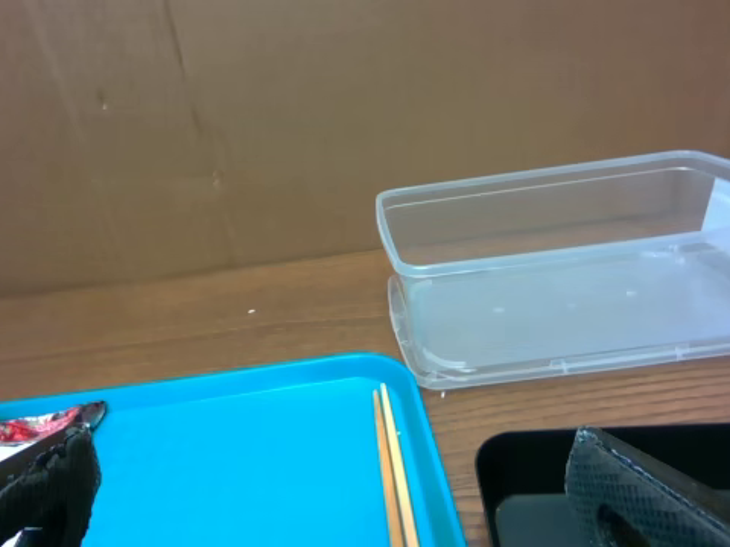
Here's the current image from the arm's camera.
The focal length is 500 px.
The range from the camera to the spot at pixel (x=373, y=421) is 14.0 inches.
The range from the camera to the spot at pixel (x=484, y=438) is 13.2 inches.
The range from the camera to the spot at pixel (x=636, y=414) is 13.4 inches.
The range from the camera to the spot at pixel (x=228, y=322) is 20.1 inches.
The range from the camera to the spot at pixel (x=720, y=119) is 23.1 inches.
